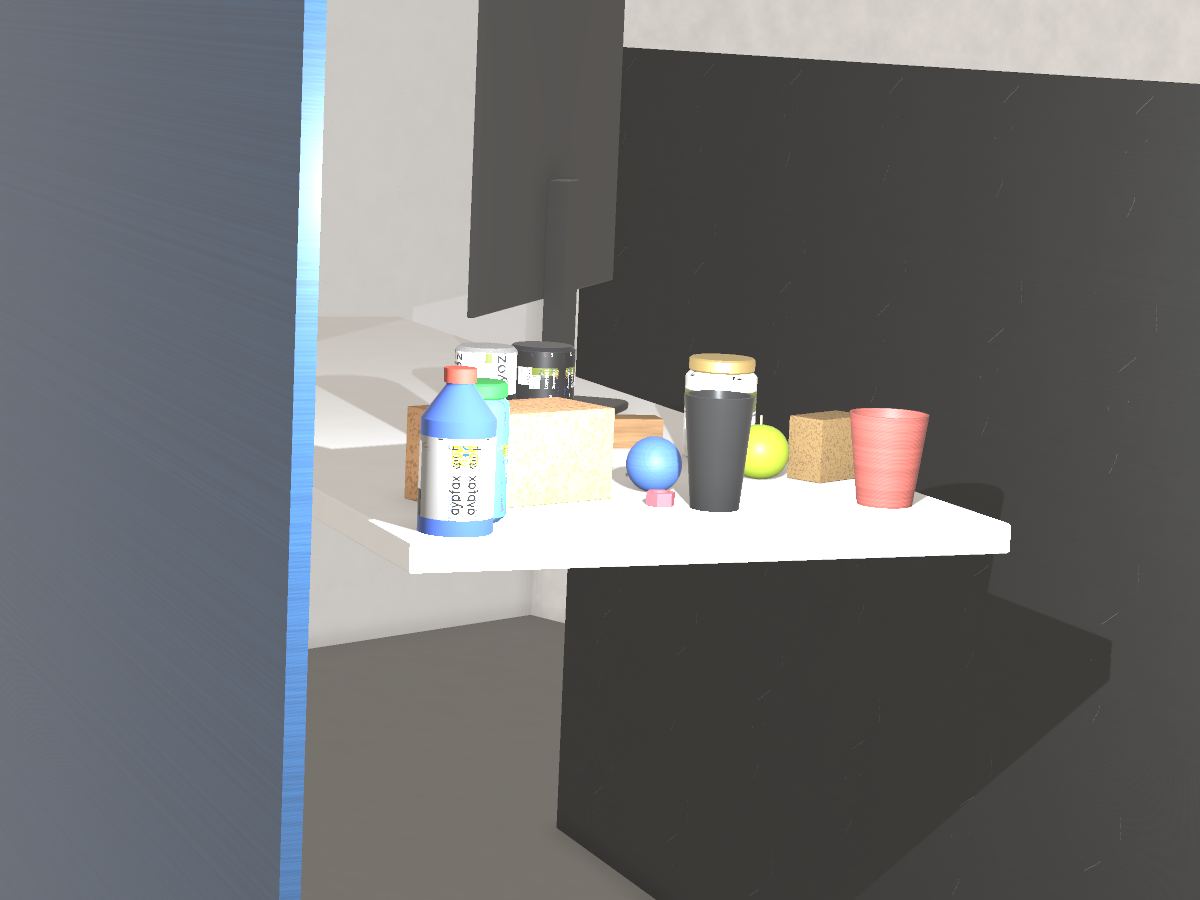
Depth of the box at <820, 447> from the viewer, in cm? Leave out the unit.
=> 307
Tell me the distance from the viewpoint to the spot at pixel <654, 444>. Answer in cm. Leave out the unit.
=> 295
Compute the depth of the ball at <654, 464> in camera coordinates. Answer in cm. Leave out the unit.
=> 294
